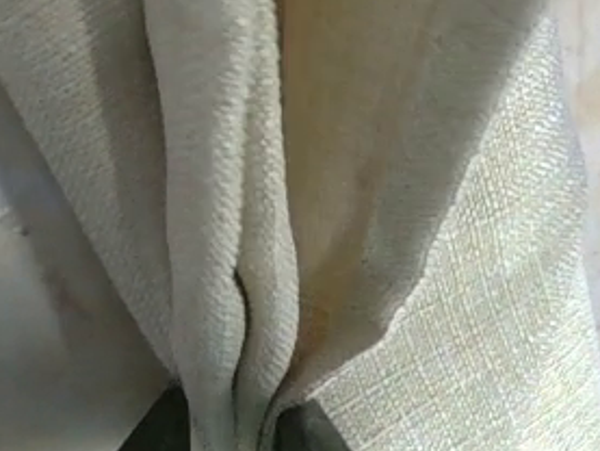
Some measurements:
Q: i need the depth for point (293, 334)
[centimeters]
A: 13.3 centimeters.
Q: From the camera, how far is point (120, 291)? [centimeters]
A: 13.2 centimeters.
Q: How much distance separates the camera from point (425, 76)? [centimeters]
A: 11.7 centimeters.
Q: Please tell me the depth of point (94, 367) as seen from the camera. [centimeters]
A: 13.7 centimeters.
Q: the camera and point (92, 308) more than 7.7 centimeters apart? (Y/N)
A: Y.
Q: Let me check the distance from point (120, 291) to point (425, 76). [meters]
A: 0.051 meters.
